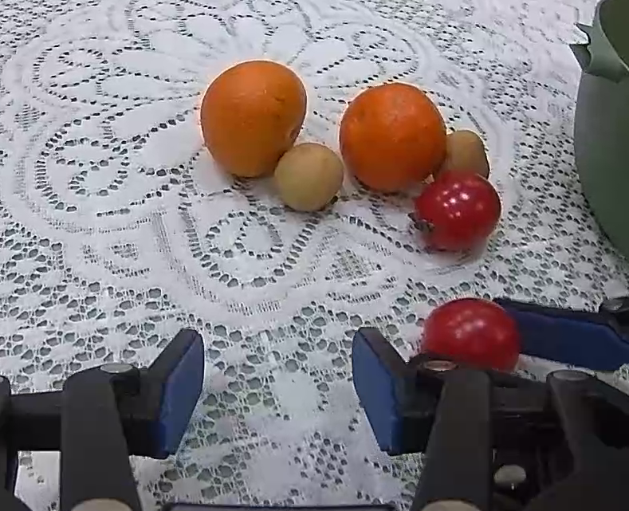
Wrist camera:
The depth of the spot at pixel (317,379) is 18.6 cm.
Measured from the camera, the closer of the spot at pixel (192,347) and the spot at pixel (345,468) is the spot at pixel (192,347).
Between the spot at pixel (339,147) and the spot at pixel (248,295), the greater distance from the camera belongs to the spot at pixel (339,147).
From where the picture was taken, the spot at pixel (173,373) is about 12.2 cm away.
Seen from the camera, the spot at pixel (147,214) lies at a depth of 21.6 cm.
The actual distance between the spot at pixel (173,373) and the spot at pixel (192,347) is close to 1.7 cm.
Measured point to point, the spot at pixel (147,214) and the spot at pixel (339,147) are 9.3 cm apart.
